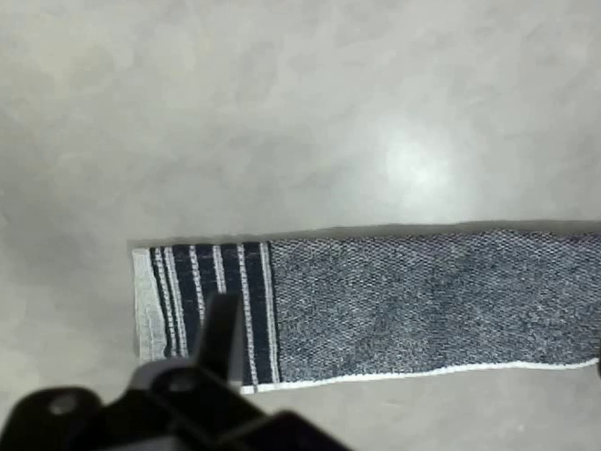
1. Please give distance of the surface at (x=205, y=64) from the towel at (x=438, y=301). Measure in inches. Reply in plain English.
The distance from the surface at (x=205, y=64) to the towel at (x=438, y=301) is 10.9 inches.
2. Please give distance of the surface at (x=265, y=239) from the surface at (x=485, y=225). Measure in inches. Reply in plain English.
The distance from the surface at (x=265, y=239) to the surface at (x=485, y=225) is 7.3 inches.
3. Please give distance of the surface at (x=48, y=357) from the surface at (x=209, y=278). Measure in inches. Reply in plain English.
The distance from the surface at (x=48, y=357) to the surface at (x=209, y=278) is 6.8 inches.
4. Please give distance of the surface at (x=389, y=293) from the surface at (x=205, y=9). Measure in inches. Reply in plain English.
The distance from the surface at (x=389, y=293) to the surface at (x=205, y=9) is 10.6 inches.
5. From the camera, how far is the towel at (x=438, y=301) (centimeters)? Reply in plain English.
In camera coordinates, the towel at (x=438, y=301) has a depth of 57.4 centimeters.
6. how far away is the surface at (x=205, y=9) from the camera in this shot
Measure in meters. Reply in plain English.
The surface at (x=205, y=9) appears at a camera distance of 0.458 meters.
